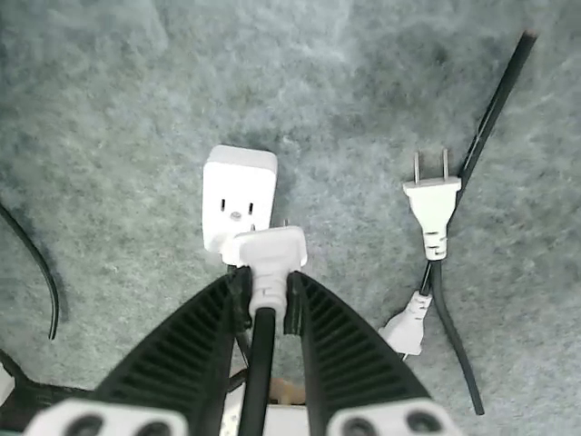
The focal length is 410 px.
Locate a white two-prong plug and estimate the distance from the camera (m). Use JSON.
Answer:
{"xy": [265, 251], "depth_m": 0.142}

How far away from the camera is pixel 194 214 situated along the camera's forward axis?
0.205m

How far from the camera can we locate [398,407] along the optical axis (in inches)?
3.10

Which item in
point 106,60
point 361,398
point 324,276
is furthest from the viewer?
point 324,276

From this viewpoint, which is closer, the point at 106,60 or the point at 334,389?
the point at 334,389

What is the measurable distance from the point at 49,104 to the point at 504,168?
0.206 metres

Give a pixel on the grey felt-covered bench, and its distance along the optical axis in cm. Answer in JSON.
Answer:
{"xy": [109, 109], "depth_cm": 18.1}

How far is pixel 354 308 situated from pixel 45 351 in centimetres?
19.3

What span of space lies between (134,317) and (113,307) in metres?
0.013

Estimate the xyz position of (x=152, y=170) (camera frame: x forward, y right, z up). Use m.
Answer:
(0.194, -0.069, 0.023)

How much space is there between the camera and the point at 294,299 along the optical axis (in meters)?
0.122

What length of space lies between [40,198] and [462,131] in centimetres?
20.3

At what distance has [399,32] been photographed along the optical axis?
162 mm

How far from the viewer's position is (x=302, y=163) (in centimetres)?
19.1

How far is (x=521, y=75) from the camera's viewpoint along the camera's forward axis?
0.170 m

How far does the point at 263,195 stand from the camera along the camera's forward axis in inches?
6.97

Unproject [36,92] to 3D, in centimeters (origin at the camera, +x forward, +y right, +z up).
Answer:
(17.7, -11.3, 5.5)

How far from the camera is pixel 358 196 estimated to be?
0.651ft

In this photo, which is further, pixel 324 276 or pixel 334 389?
pixel 324 276
